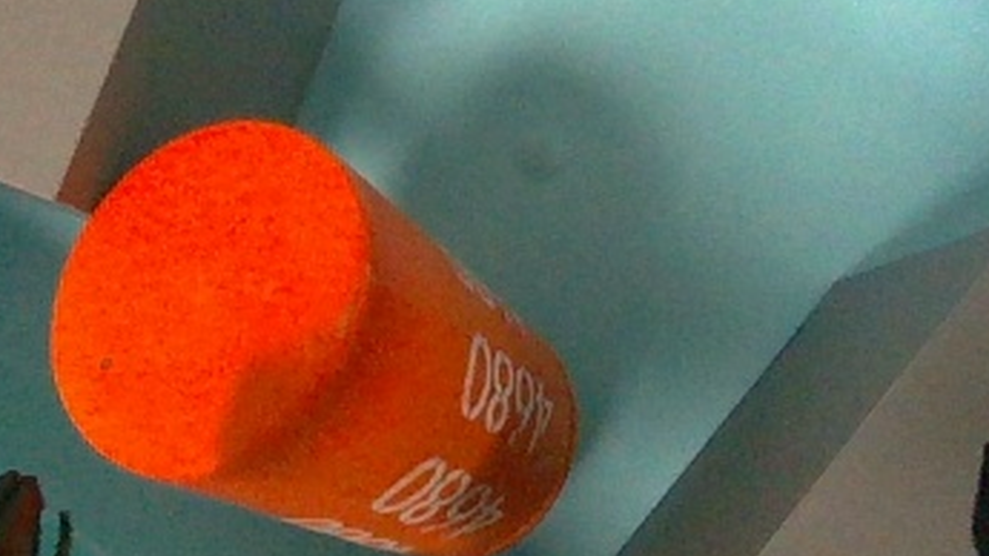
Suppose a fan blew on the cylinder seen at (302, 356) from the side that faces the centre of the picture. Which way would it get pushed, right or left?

left

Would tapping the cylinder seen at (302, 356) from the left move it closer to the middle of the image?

yes

